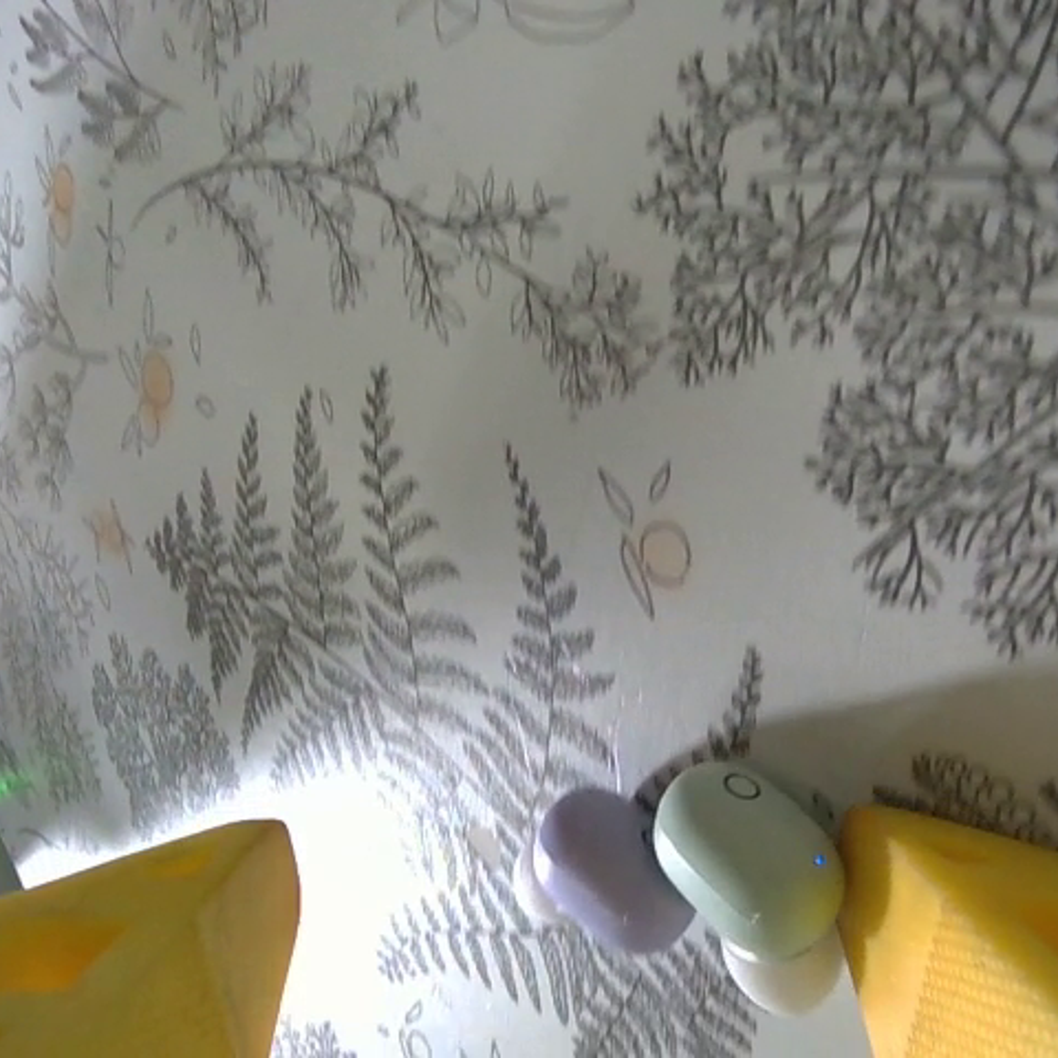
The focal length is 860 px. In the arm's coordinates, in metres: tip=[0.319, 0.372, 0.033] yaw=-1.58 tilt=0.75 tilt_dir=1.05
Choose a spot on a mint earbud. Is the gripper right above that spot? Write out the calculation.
Mint earbud: at (746, 854)
Spot straight below the gripper: (631, 819)
Gap right in the picture: about 0.016 m
Gap up in the picture: about 0.002 m
Picture right, in the arm's axes = (cos(yaw), sin(yaw)) = (cos(-1.58), sin(-1.58)) = (-0.009, -1.000)
Picture up, in the arm's axes = (-sin(yaw), cos(yaw)) = (1.000, -0.009)
Move = gap right * picture right + gap up * picture up = 0.016 * (-0.009, -1.000) + 0.002 * (1.000, -0.009) = (0.002, -0.016) m
Goal = tip + move = (0.319, 0.372) + (0.002, -0.016) = (0.321, 0.356) m
Length of the move = sqrt(0.002^2 + (-0.016)^2) = 0.016 m
Lined up (within 0.02 m)? 0.016 < 0.02, so yes
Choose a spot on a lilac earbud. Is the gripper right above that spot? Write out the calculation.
Lilac earbud: at (607, 871)
Spot straight below the gripper: (631, 819)
Gap right in the picture: about -0.002 m
Gap up in the picture: about -0.006 m
Picture right, in the arm's axes = (cos(yaw), sin(yaw)) = (cos(-1.58), sin(-1.58)) = (-0.009, -1.000)
Picture up, in the arm's axes = (-sin(yaw), cos(yaw)) = (1.000, -0.009)
Move = gap right * picture right + gap up * picture up = -0.002 * (-0.009, -1.000) + (-0.006) * (1.000, -0.009) = (-0.006, 0.002) m
Goal = tip + move = (0.319, 0.372) + (-0.006, 0.002) = (0.313, 0.374) m
Length of the move = sqrt((-0.006)^2 + 0.002^2) = 0.006 m
Lined up (within 0.02 m)? 0.006 < 0.02, so yes
